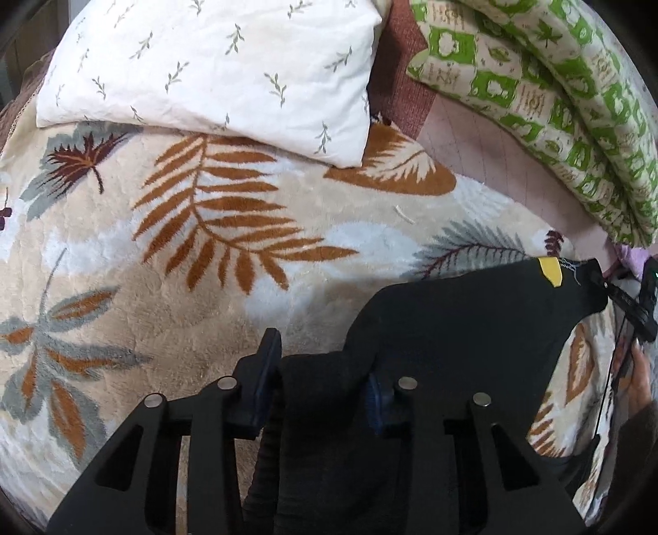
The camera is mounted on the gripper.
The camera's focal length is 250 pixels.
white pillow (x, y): (205,70)
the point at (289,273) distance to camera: 6.2 inches
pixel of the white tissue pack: not in this picture
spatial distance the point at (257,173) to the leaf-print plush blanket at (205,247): 2.9 inches
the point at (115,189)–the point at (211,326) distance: 5.5 inches
